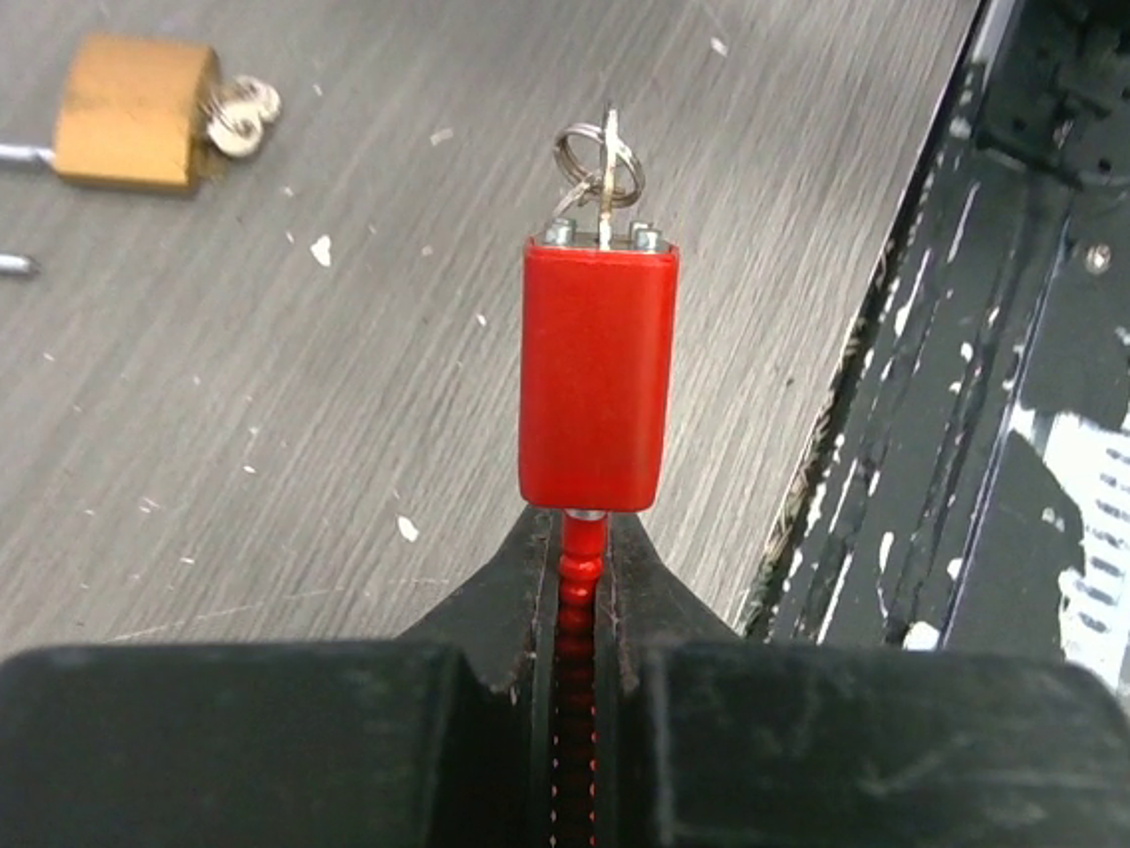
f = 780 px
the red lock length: 3.0cm
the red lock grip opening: 1.7cm
